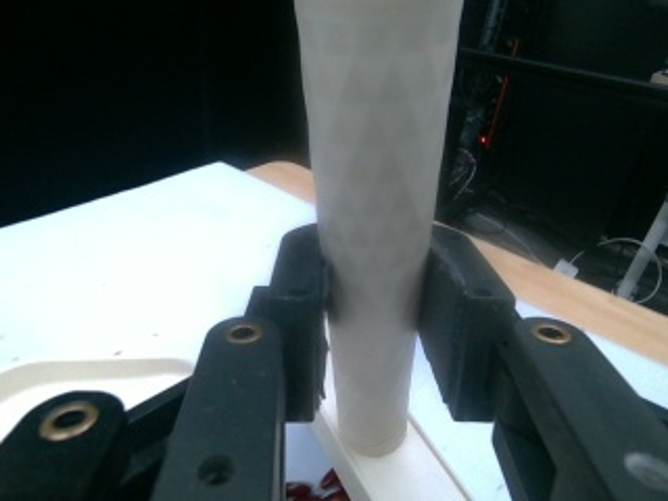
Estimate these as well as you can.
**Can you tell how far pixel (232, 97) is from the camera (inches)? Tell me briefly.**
Somewhere near 50.6 inches.

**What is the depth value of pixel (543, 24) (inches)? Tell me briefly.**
That's 62.5 inches.

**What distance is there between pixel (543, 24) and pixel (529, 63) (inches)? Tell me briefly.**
Approximately 33.3 inches.

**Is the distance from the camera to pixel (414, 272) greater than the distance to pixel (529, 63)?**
no

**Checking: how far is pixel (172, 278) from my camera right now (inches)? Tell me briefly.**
Estimated at 12.9 inches.

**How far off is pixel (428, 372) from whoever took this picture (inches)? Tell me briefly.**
It's about 10.6 inches away.

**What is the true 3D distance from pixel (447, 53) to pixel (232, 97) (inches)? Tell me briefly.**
About 51.9 inches.

